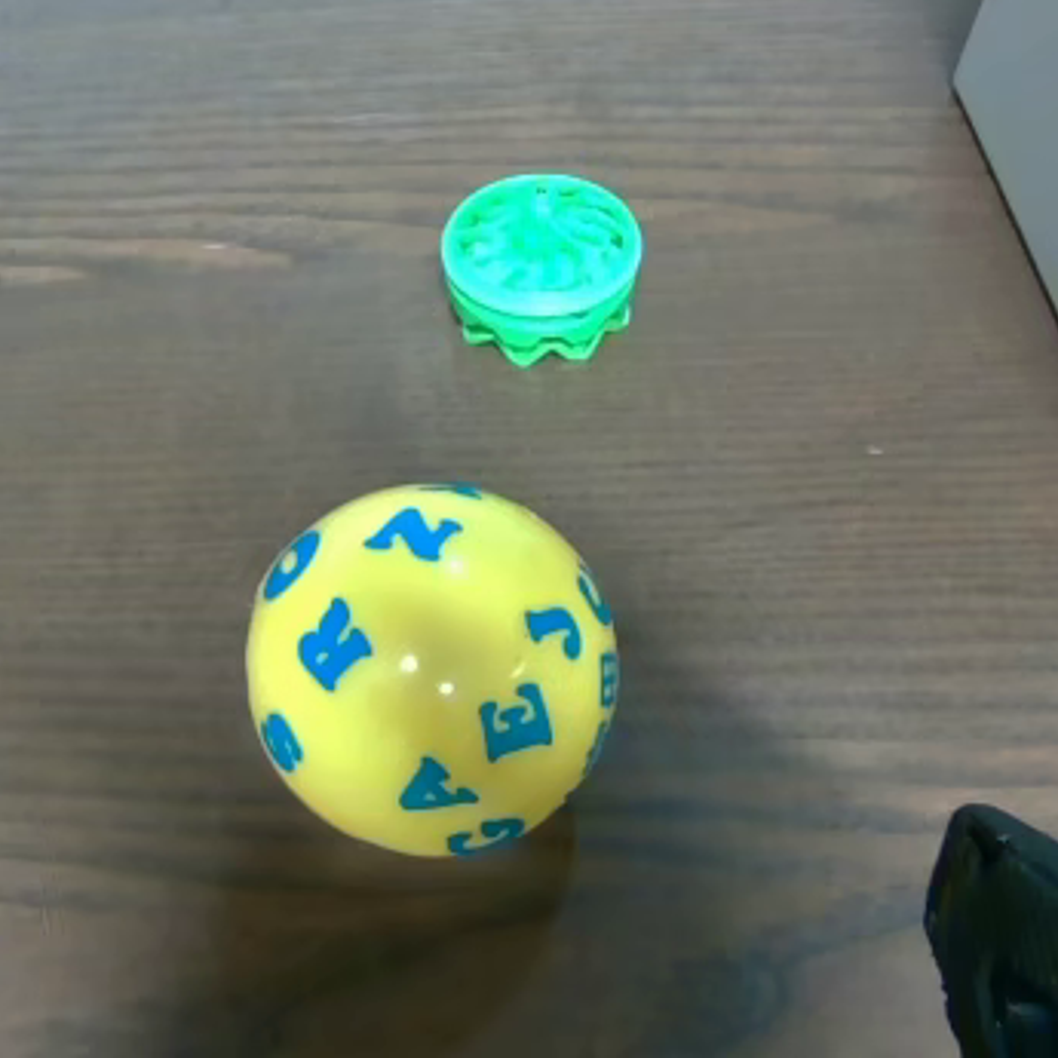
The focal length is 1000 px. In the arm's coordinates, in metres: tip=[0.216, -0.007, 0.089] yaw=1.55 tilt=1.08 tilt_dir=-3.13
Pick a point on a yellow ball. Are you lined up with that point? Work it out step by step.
Yellow ball: pixel (427, 630)
Going straight down, the gripper lands at: (466, 1025)
Offset right in the picture ≈ -0.004 m
Offset up in the picture ≈ 0.046 m
Picture right, in the arm's axes = (cos(yaw), sin(yaw)) = (cos(1.55), sin(1.55)) = (0.021, 1.000)
Picture up, in the arm's axes = (-sin(yaw), cos(yaw)) = (-1.000, 0.021)
Move = offset right · picture right + offset up · picture up = -0.004 · (0.021, 1.000) + 0.046 · (-1.000, 0.021) = (-0.046, -0.003) m
Goal = tip + move = (0.216, -0.007) + (-0.046, -0.003) = (0.170, -0.010) m
Length of the move = √((-0.046)² + (-0.003)²) = 0.046 m
Lined up (within 0.02 m)? 0.046 ≥ 0.02, so no
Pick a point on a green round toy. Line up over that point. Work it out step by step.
Green round toy: pixel (544, 240)
Going straight down, the gripper lands at: (466, 1025)
Offset right in the picture ≈ 0.022 m
Offset up in the picture ≈ 0.181 m
Picture right, in the arm's axes = (cos(yaw), sin(yaw)) = (cos(1.55), sin(1.55)) = (0.021, 1.000)
Picture up, in the arm's axes = (-sin(yaw), cos(yaw)) = (-1.000, 0.021)
Move = offset right · picture right + offset up · picture up = 0.022 · (0.021, 1.000) + 0.181 · (-1.000, 0.021) = (-0.181, 0.026) m
Goal = tip + move = (0.216, -0.007) + (-0.181, 0.026) = (0.035, 0.019) m
Length of the move = √((-0.181)² + 0.026²) = 0.183 m
Already lined up (within 0.02 m)? 0.183 ≥ 0.02, so no
